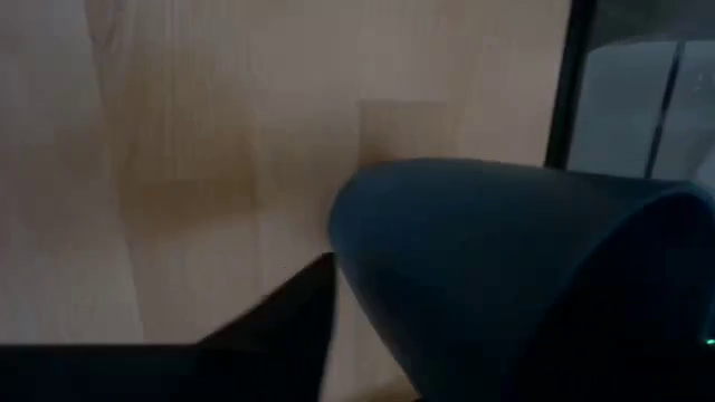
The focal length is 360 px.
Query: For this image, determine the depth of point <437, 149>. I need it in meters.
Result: approximately 0.19 m
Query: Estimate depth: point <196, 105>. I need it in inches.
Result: approximately 5 in
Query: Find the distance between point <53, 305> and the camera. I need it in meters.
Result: approximately 0.12 m
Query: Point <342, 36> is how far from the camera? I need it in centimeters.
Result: approximately 15 cm
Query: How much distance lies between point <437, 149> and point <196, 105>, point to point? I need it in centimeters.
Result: approximately 11 cm
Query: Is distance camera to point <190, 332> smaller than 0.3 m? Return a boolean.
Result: true
